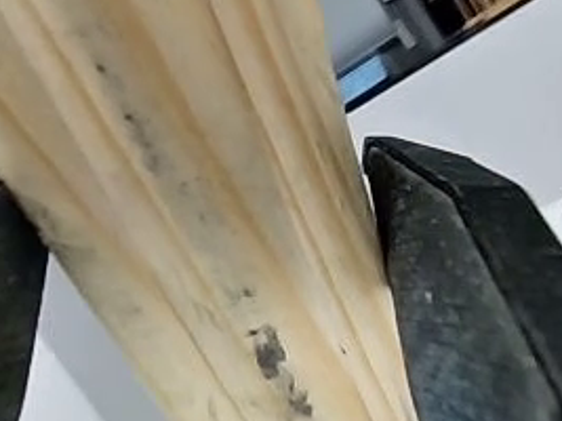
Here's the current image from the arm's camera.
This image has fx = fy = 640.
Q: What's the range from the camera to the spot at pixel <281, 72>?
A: Roughly 78mm.
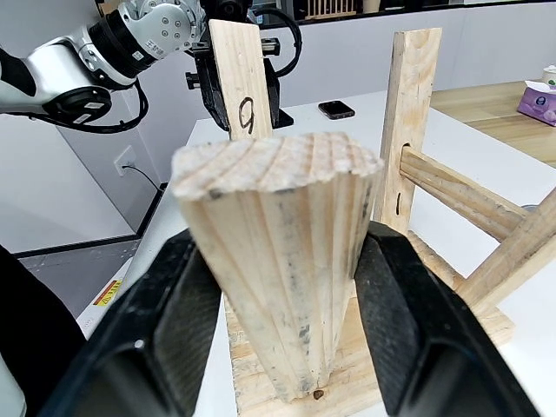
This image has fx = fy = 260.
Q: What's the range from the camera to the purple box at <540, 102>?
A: Roughly 597mm.
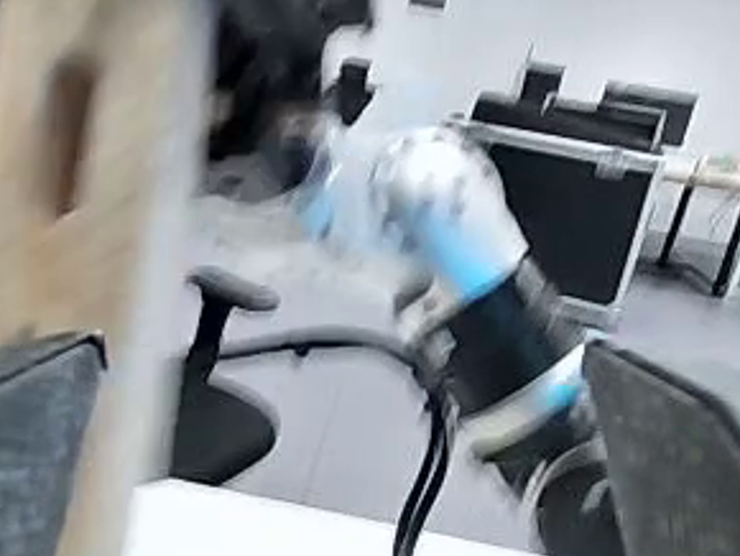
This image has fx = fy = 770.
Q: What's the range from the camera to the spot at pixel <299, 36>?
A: Roughly 218mm.
